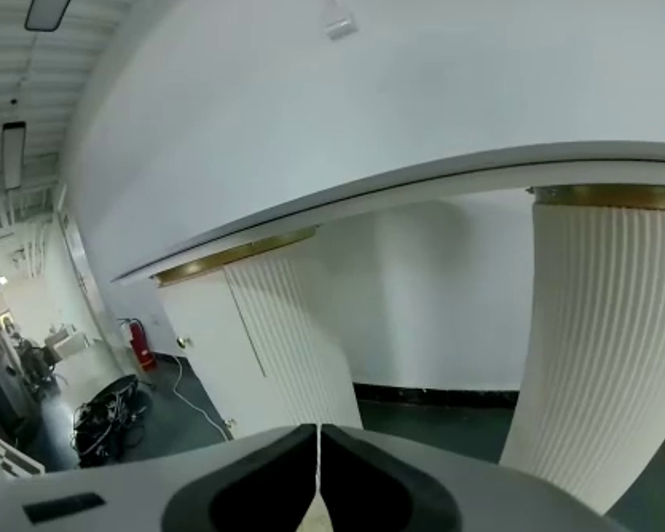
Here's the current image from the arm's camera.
From where the picture was taken, the point at column 123, row 434 is about 83 cm away.
The point at column 109, row 333 appears at a camera distance of 228 cm.
Measured in 3D, the distance from the point at column 214, row 338 to the point at column 418, row 126 is 73 cm.
The z-distance from the camera to the point at column 214, row 338 is 41 cm.
In camera coordinates, the point at column 114, row 247 has a depth of 154 cm.
The camera is separated from the point at column 418, row 126 by 63 cm.
